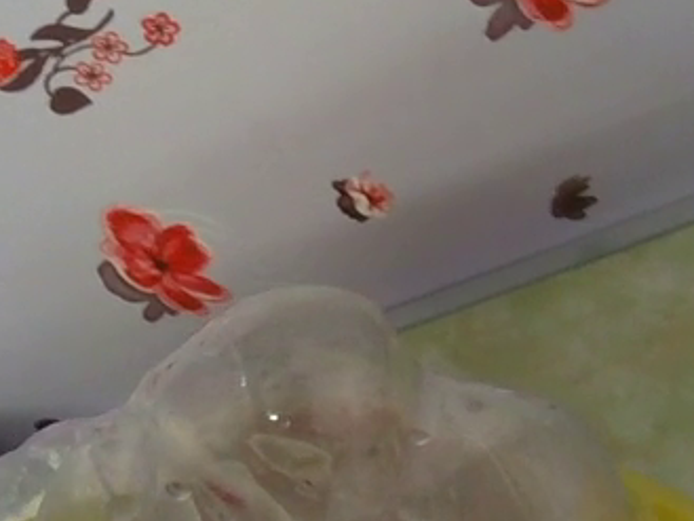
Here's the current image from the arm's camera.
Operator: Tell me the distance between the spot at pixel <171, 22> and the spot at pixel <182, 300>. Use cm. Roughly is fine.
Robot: 23 centimetres
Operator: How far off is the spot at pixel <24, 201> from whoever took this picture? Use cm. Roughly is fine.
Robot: 54 centimetres
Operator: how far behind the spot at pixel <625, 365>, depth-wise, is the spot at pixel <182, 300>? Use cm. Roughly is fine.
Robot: 12 centimetres
